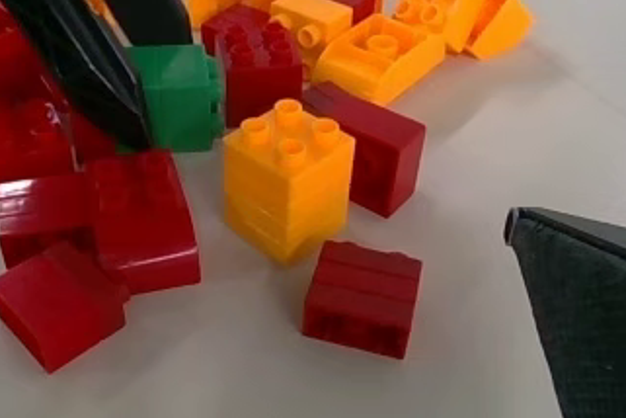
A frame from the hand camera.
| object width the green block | 2.9 cm. |
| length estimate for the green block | 4.2 cm. |
